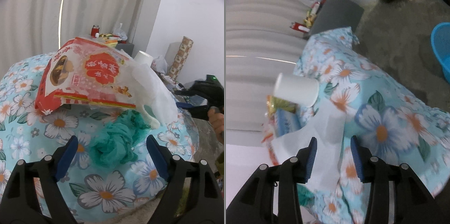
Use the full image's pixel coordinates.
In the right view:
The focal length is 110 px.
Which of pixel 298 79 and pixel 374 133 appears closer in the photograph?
pixel 374 133

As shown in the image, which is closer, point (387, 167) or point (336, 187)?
point (387, 167)

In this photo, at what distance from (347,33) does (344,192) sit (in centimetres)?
56.3

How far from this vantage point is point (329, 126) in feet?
0.49

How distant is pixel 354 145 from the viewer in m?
0.10

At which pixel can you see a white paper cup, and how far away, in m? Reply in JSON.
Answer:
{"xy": [297, 89], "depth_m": 0.188}

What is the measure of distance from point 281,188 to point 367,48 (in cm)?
89.0

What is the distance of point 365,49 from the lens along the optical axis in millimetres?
716

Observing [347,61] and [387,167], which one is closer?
[387,167]

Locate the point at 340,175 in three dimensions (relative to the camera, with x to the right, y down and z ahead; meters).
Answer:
(0.004, 0.084, 0.124)

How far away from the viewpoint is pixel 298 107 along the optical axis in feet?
0.89

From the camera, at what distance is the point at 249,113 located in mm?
995

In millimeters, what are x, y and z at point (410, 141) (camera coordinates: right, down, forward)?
(65, 25, 77)

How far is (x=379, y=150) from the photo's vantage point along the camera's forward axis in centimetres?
8.7

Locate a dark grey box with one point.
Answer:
(337, 15)

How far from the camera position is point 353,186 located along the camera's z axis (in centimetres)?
10.2

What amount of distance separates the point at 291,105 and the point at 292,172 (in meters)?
0.28

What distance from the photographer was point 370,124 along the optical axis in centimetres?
9.9

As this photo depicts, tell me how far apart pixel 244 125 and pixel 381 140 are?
5.263 feet
